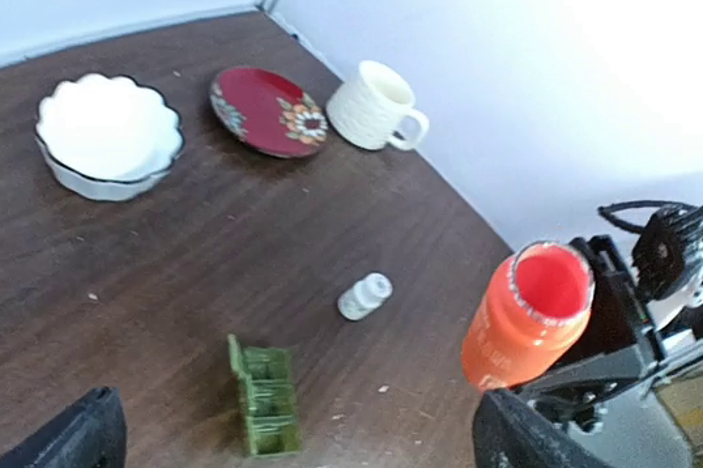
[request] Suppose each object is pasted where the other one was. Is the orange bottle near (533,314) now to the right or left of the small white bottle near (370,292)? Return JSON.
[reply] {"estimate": "left"}
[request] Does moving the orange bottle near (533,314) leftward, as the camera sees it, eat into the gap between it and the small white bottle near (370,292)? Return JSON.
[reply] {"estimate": "yes"}
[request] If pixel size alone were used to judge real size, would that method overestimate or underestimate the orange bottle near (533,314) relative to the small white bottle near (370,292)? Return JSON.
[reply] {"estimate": "overestimate"}
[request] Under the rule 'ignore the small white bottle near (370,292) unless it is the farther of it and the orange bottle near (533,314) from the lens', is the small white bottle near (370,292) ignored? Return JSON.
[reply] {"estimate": "no"}
